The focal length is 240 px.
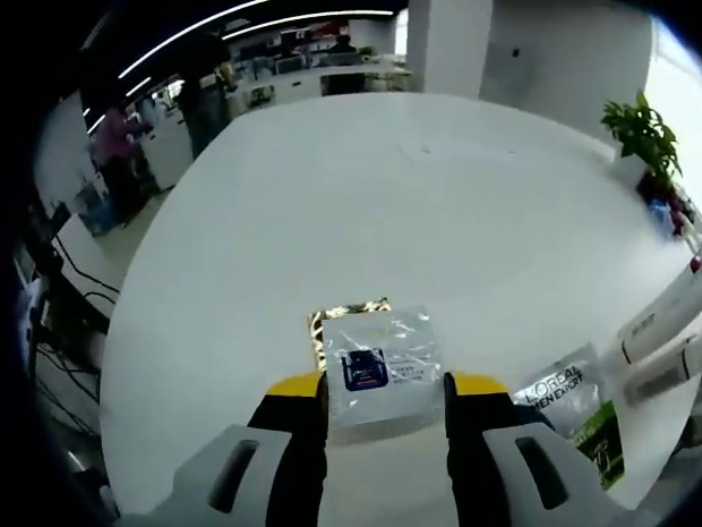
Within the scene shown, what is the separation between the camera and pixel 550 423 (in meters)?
0.096

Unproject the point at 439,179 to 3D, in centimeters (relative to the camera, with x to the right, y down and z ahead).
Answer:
(11.6, -11.4, 29.1)

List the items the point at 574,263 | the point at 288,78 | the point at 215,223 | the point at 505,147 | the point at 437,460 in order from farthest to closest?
1. the point at 288,78
2. the point at 505,147
3. the point at 215,223
4. the point at 574,263
5. the point at 437,460

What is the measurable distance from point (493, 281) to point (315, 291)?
0.510 ft

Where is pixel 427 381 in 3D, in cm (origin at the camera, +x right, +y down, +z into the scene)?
(3.9, 6.1, 10.9)

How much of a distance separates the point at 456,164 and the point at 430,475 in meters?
0.378

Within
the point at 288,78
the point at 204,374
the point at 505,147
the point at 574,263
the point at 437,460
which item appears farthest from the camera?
the point at 288,78

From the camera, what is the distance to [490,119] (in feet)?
1.738

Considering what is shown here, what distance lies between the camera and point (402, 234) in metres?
0.229

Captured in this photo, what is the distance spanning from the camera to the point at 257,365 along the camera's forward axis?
15.8cm

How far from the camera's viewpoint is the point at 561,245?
0.675ft

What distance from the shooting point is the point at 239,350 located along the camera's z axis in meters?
0.165

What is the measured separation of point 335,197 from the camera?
0.905 feet

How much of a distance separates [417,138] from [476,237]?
26.6cm

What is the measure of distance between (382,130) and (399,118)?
0.365ft

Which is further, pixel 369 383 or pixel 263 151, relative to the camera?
pixel 263 151

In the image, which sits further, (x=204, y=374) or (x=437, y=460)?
(x=204, y=374)

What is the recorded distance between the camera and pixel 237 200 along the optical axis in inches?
11.78

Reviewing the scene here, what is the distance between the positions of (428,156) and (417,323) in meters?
0.297

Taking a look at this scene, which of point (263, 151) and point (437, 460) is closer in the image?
point (437, 460)

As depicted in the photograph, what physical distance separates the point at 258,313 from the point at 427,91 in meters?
2.645

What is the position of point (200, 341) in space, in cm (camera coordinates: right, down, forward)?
(-13.3, 6.5, 17.1)

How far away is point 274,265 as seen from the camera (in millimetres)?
216
